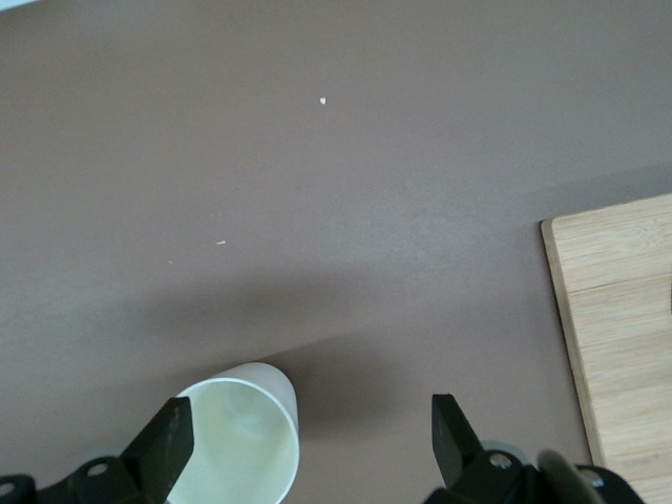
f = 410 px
How much must you move, and which ways, to put your fingers on the cup?
A. left 0.042m, then up 0.078m, then forward 0.103m
B. right 0.042m, then down 0.078m, then forward 0.103m
C. right 0.042m, then up 0.078m, then forward 0.103m
D. left 0.042m, then down 0.078m, then forward 0.103m
Answer:
D.
How much must you move, and which ways, to put your fingers on the wooden cutting board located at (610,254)?
A. left 0.196m, then down 0.046m, then forward 0.113m
B. right 0.196m, then up 0.046m, then forward 0.113m
C. right 0.196m, then down 0.046m, then forward 0.113m
D. left 0.196m, then up 0.046m, then forward 0.113m
Answer:
B.
